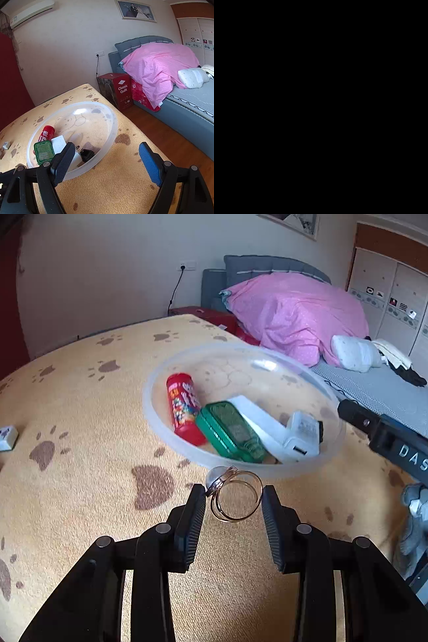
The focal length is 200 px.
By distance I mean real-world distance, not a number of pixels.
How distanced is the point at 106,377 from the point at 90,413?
0.080 meters

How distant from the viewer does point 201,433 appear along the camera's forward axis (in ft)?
0.586

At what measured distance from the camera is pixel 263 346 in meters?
1.206

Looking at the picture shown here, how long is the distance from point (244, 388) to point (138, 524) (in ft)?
0.679

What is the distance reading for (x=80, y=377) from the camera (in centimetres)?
27.2

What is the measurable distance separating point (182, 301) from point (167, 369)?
1.635m

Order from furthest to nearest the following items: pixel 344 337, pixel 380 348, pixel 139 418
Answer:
pixel 380 348
pixel 344 337
pixel 139 418

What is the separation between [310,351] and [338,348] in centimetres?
22.3

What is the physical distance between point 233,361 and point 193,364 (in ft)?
0.214

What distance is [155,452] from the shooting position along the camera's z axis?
0.184 m

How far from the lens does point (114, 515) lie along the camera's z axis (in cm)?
13.8

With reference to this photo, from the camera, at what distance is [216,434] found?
0.521 ft

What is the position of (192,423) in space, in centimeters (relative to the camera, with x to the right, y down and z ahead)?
(-1.8, -0.4, 17.3)

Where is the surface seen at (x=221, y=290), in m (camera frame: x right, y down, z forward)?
(0.036, -1.205, 1.474)

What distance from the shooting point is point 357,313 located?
1415 mm

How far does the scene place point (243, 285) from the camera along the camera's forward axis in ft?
4.425

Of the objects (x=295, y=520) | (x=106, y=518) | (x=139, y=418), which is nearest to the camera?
(x=295, y=520)

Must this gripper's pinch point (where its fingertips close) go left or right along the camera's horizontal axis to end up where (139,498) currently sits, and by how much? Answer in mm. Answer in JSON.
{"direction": "left", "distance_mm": 73}

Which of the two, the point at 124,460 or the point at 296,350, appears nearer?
the point at 124,460

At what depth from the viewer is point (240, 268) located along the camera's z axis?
1300 mm

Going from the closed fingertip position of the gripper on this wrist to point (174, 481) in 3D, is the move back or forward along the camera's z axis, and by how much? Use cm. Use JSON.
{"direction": "forward", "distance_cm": 3.7}

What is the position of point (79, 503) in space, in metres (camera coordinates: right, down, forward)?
(-0.119, 0.063, 0.139)

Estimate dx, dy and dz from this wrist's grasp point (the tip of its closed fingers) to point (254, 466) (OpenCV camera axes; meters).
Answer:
(0.017, -0.014, 0.010)

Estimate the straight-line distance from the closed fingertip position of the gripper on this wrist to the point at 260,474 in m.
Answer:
0.025

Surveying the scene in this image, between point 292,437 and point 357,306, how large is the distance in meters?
2.290

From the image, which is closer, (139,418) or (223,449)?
(223,449)
